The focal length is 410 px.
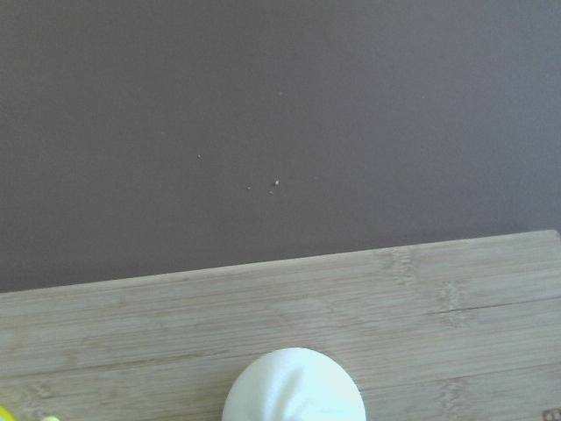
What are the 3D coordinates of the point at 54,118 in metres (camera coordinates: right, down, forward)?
(-0.124, -0.052, 0.223)

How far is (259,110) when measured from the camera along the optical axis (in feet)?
0.75

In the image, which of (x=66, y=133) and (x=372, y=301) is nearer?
(x=372, y=301)

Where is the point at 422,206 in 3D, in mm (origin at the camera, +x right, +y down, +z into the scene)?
(78, -4, 226)

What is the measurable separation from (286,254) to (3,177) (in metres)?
0.16

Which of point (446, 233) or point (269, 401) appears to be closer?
point (269, 401)

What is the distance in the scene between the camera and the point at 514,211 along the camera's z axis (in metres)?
0.23

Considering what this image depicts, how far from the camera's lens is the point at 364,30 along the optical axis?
241mm

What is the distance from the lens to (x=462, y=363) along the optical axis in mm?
195

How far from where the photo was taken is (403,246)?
0.727 ft

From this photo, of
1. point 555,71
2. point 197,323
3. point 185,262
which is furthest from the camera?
point 555,71

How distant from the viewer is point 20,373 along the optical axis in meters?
0.18

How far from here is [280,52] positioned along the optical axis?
236mm

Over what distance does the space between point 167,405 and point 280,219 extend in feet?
0.34

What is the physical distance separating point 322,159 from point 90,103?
0.13 m

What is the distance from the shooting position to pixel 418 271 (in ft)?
0.66

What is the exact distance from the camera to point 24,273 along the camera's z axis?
0.21 meters

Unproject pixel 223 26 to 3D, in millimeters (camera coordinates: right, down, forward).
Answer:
(-34, -108, 237)

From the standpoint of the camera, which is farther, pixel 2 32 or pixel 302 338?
pixel 2 32

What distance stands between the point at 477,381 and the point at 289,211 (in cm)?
12.3

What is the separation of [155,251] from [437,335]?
0.15 m

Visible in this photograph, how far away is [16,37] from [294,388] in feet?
0.79

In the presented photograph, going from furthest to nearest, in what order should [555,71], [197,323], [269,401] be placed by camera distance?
[555,71] → [197,323] → [269,401]
